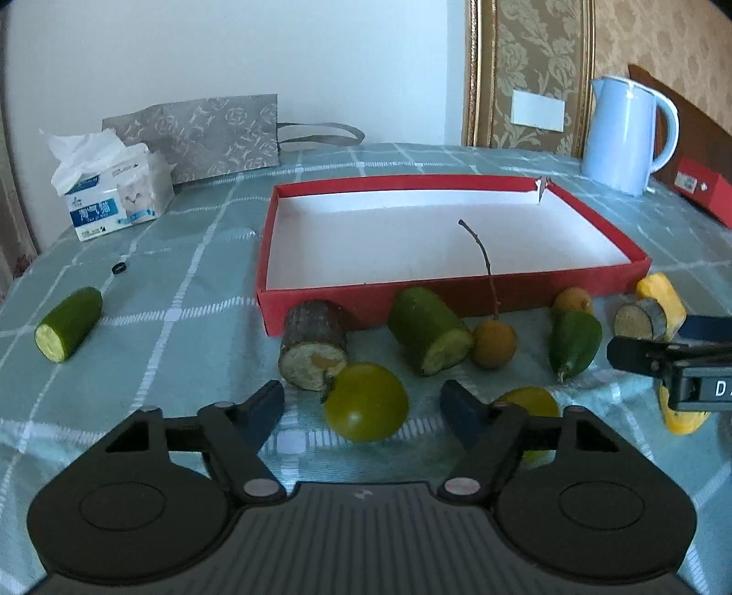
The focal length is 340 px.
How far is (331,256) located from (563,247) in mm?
221

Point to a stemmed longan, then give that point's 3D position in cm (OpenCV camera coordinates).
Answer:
[494, 350], at (6.8, 2.3, 16.7)

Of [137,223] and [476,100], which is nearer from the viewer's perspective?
[137,223]

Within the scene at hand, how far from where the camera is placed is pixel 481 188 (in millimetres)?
354

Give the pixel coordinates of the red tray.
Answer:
(366,304)

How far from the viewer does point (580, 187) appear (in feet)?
1.522

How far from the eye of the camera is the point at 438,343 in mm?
160

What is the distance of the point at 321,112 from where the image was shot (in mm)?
697

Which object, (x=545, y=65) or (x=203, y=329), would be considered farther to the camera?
(x=545, y=65)

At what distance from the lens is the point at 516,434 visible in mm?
79

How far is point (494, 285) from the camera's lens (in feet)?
0.637

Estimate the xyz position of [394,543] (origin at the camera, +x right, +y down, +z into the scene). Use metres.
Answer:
(0.005, 0.039, 0.046)

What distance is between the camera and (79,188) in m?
0.293

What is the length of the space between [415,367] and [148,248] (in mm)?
286

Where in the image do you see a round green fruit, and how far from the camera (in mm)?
(366, 402), 132 mm

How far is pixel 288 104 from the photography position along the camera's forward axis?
26.37 inches

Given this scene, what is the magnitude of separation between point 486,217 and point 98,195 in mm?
449

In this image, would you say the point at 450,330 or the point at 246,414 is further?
the point at 450,330

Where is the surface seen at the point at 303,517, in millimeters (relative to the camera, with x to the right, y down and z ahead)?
(-11, 38, 52)

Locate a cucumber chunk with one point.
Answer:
(68, 322)

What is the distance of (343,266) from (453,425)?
6.32 inches
